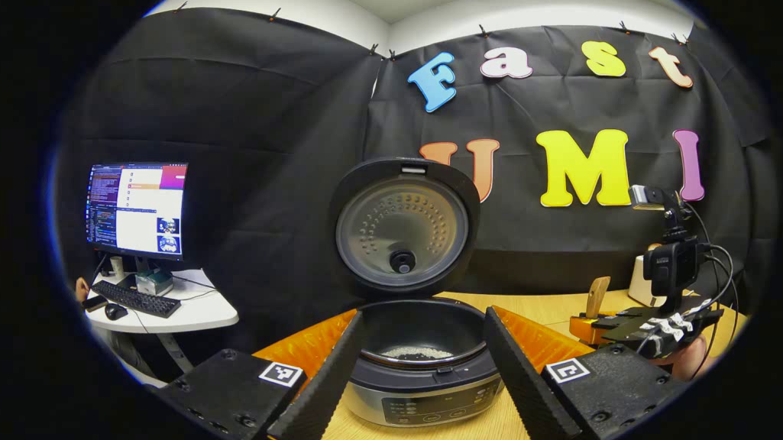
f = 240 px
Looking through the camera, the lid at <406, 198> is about 312 mm away.
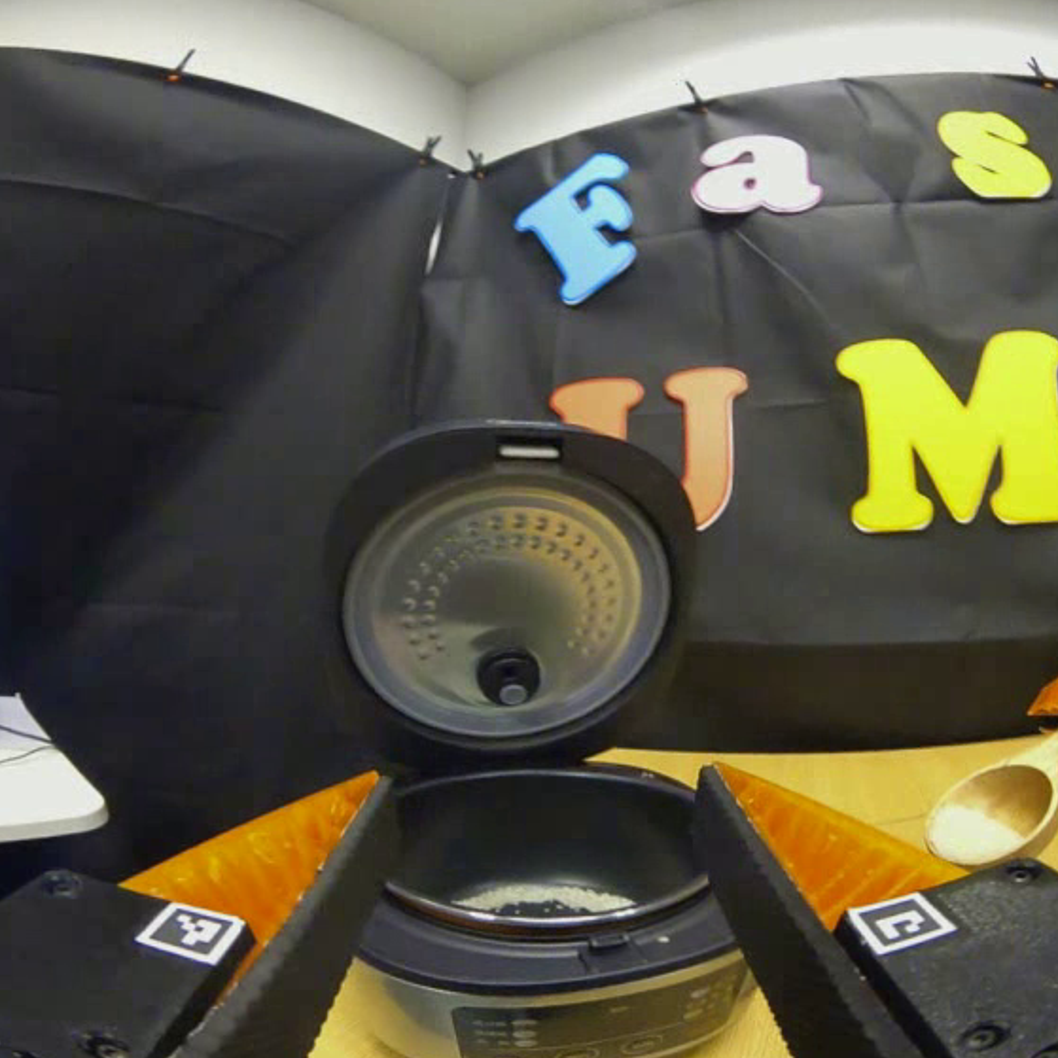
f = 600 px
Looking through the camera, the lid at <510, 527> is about 316 mm away.
